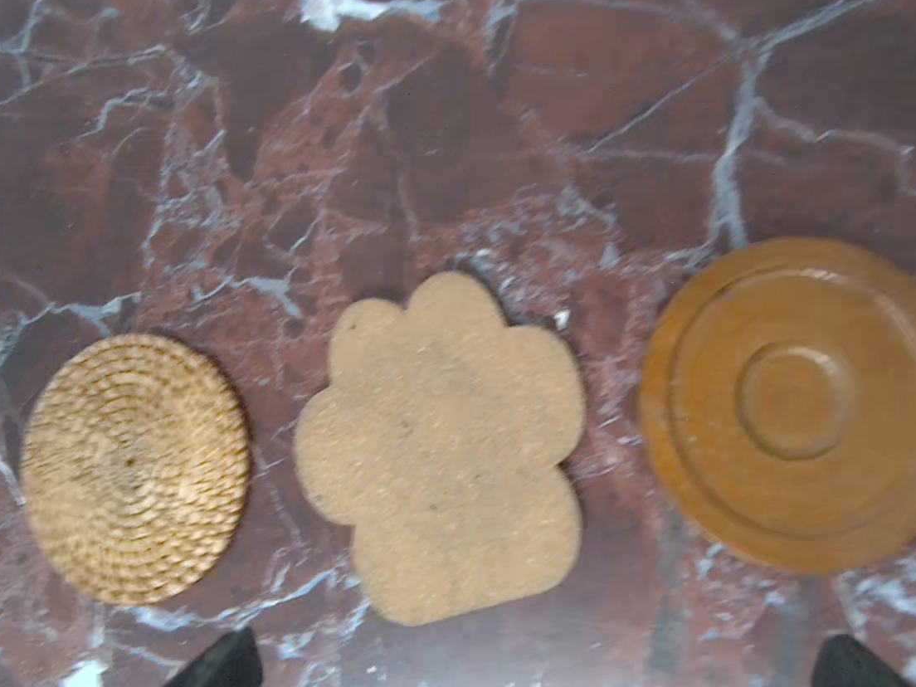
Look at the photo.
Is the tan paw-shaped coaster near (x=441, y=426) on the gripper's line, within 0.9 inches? Nope.
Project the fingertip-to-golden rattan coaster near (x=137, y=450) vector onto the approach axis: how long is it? Looking down the gripper's axis, the fingertips are behind the golden rattan coaster near (x=137, y=450) by 5.3 inches.
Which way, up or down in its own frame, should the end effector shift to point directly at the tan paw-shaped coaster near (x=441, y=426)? To aim directly at the tan paw-shaped coaster near (x=441, y=426), the end effector must shift, in its own frame, down.
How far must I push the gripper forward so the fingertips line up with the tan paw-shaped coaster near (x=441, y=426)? The approach-axis offset between the TCP and the tan paw-shaped coaster near (x=441, y=426) is 4.8 inches.
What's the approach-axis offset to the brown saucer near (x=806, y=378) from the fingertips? Projected onto the approach axis, the distance from the fingertips to the brown saucer near (x=806, y=378) comes to 4.3 inches.
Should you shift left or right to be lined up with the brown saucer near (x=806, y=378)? To reach the brown saucer near (x=806, y=378), the hand has to go right.
